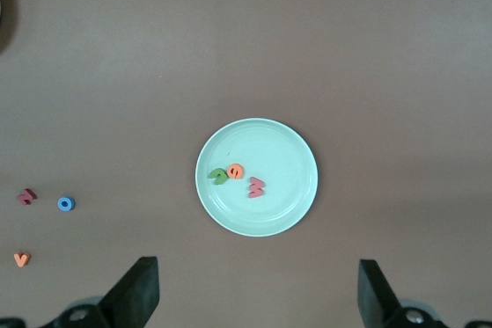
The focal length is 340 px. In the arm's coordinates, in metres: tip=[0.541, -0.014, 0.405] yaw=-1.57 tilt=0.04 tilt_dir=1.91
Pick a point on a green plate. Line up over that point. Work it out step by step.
Green plate: at (282, 142)
Spot straight below the gripper: (283, 147)
Offset right in the image ≈ -0.001 m
Offset up in the image ≈ 0.010 m
Image right, in the arm's axes = (cos(yaw), sin(yaw)) = (cos(-1.57), sin(-1.57)) = (0.001, -1.000)
Image up, in the arm's axes = (-sin(yaw), cos(yaw)) = (1.000, 0.001)
Move = offset right × image right + offset up × image up = -0.001 × (0.001, -1.000) + 0.010 × (1.000, 0.001) = (0.010, 0.001) m
Target = tip + move = (0.541, -0.014) + (0.010, 0.001) = (0.551, -0.013) m
Distance to move = √(0.010² + 0.001²) = 0.010 m
Already lined up (within 0.02 m)? 0.010 < 0.02, so yes
